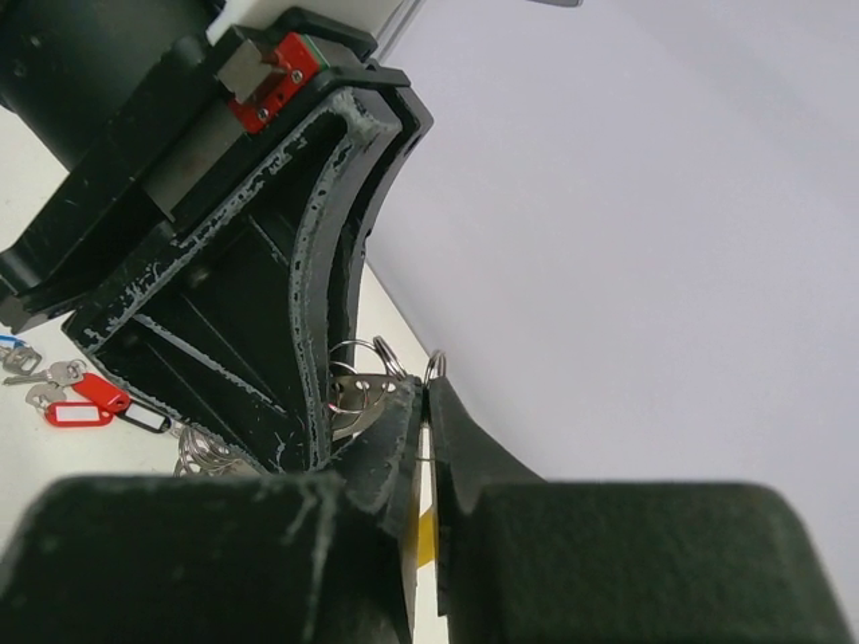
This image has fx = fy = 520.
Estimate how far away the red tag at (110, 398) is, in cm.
42.0
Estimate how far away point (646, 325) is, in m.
0.658
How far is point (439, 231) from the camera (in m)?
0.828
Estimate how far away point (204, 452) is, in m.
0.174
